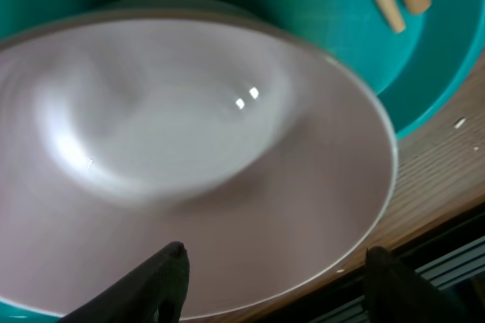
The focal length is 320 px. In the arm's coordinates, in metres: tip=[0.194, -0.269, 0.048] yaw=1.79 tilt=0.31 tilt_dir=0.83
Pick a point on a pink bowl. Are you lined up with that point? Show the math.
Pink bowl: at (167, 164)
Going straight down, the gripper lands at: (255, 155)
Offset right in the picture ≈ -0.035 m
Offset up in the picture ≈ 0.000 m
Picture right, in the arm's axes = (cos(yaw), sin(yaw)) = (cos(1.79), sin(1.79)) = (-0.217, 0.976)
Picture up, in the arm's axes = (-sin(yaw), cos(yaw)) = (-0.976, -0.217)
Move = offset right * picture right + offset up * picture up = -0.035 * (-0.217, 0.976) + 0.000 * (-0.976, -0.217) = (0.008, -0.034) m
Target = tip + move = (0.194, -0.269) + (0.008, -0.034) = (0.202, -0.303) m
Distance to move = sqrt(0.008^2 + (-0.034)^2) = 0.035 m
Lined up (within 0.02 m)? 0.035 >= 0.02, so no
